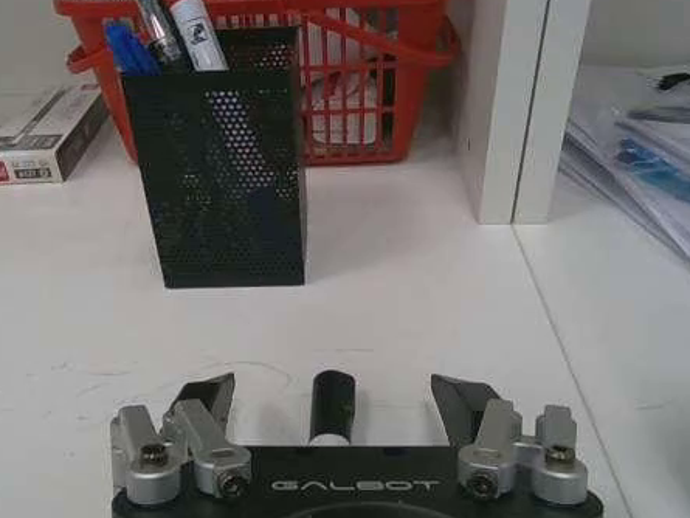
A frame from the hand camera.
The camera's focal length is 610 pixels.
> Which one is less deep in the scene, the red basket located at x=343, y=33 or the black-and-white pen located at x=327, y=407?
black-and-white pen
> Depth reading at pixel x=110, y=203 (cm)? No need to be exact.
36
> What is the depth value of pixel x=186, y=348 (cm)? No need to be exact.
26
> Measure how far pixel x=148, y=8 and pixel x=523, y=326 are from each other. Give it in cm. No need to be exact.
22
